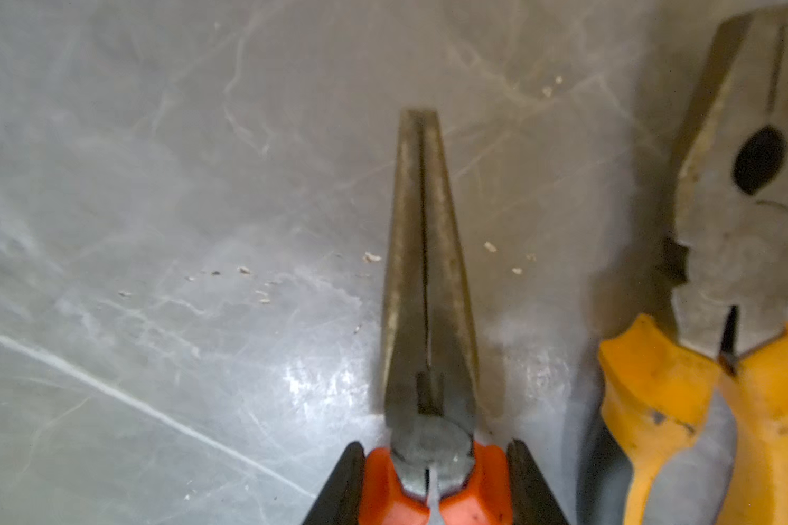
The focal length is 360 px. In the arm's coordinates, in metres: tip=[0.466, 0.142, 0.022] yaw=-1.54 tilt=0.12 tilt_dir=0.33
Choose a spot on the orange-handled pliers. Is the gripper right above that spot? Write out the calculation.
Orange-handled pliers: pixel (497, 502)
Going straight down, the gripper lands at: (431, 462)
Gap right in the image ≈ 0.014 m
Gap up in the image ≈ 0.010 m, after correcting for the viewing angle (in raw pixels, the point is below the landing spot)
Image right, in the arm's axes = (cos(yaw), sin(yaw)) = (cos(-1.54), sin(-1.54)) = (0.031, -1.000)
Image up, in the arm's axes = (-sin(yaw), cos(yaw)) = (1.000, 0.031)
Move = gap right × image right + gap up × image up = 0.014 × (0.031, -1.000) + 0.010 × (1.000, 0.031) = (0.010, -0.014) m
New position = tip + move = (0.466, 0.142) + (0.010, -0.014) = (0.476, 0.128) m
Distance to move = √(0.010² + (-0.014)²) = 0.017 m
Lined up (within 0.02 m)? 0.017 < 0.02, so yes
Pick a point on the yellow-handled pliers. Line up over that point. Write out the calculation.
Yellow-handled pliers: pixel (747, 148)
Going straight down, the gripper lands at: (431, 462)
Gap right in the image ≈ 0.058 m
Gap up in the image ≈ 0.076 m
Image right, in the arm's axes = (cos(yaw), sin(yaw)) = (cos(-1.54), sin(-1.54)) = (0.031, -1.000)
Image up, in the arm's axes = (-sin(yaw), cos(yaw)) = (1.000, 0.031)
Move = gap right × image right + gap up × image up = 0.058 × (0.031, -1.000) + 0.076 × (1.000, 0.031) = (0.078, -0.056) m
New position = tip + move = (0.466, 0.142) + (0.078, -0.056) = (0.544, 0.086) m
Distance to move = √(0.078² + (-0.056)²) = 0.096 m
Lined up already (within 0.02 m)? 0.096 ≥ 0.02, so no
